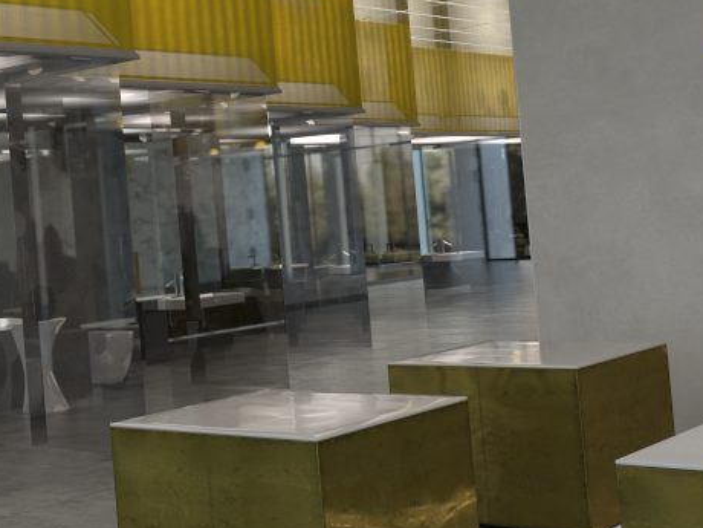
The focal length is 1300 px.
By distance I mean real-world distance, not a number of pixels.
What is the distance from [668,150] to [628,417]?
2.97 m

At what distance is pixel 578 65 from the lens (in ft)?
40.0

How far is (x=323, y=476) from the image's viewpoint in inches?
258

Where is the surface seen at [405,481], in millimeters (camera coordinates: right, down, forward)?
(237, 1111, 7212)

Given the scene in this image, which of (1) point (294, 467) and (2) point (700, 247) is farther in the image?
(2) point (700, 247)

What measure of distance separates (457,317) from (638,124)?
16.4 metres

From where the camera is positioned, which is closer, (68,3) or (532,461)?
(532,461)

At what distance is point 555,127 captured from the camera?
12326 mm

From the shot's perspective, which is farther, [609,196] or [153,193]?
[153,193]

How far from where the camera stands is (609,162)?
39.8ft

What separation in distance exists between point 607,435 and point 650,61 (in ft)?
12.4

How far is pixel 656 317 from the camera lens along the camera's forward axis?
1205 centimetres

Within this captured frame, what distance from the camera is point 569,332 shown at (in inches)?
488

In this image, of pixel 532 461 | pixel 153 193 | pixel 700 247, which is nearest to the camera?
pixel 532 461

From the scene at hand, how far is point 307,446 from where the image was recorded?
6.54m

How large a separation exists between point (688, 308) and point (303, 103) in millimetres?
10194

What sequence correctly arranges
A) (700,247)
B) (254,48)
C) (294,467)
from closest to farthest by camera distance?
(294,467), (700,247), (254,48)

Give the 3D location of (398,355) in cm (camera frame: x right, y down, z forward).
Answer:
(62, 139, 2134)

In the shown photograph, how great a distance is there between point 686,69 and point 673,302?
187cm

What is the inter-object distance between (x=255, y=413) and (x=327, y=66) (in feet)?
49.2

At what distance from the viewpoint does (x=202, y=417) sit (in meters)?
7.31

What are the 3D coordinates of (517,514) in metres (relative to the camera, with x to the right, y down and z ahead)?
(0.99, 1.62, 9.37)

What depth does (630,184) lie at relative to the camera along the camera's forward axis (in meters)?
12.1
